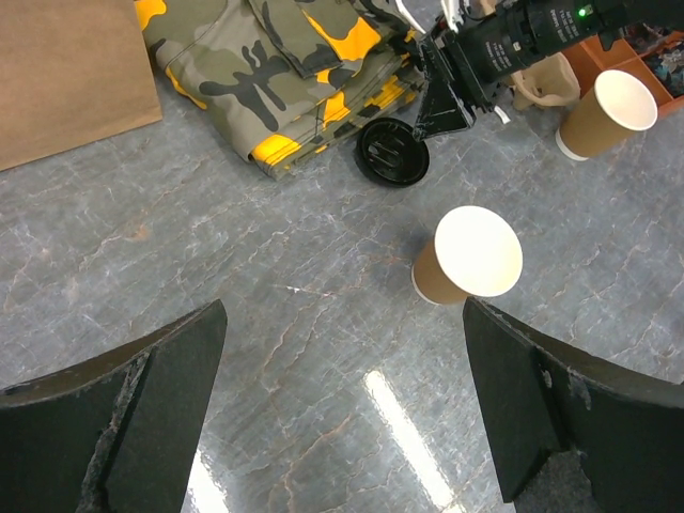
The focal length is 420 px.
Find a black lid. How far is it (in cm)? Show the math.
Pixel: (392, 159)
Endpoints: (356, 146), (429, 158)
Apparent size = sqrt((429 - 356)^2 + (158 - 146)^2) = 74 px
Actual size ≈ 8.9 cm
Distance = focal length * actual size / apparent size = 420 * 8.9 / 74 = 50.5 cm
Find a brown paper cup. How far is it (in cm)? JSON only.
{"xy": [618, 109], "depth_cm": 50.2}
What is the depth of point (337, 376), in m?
0.41
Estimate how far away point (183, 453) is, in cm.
11.2
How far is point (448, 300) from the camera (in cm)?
42.0
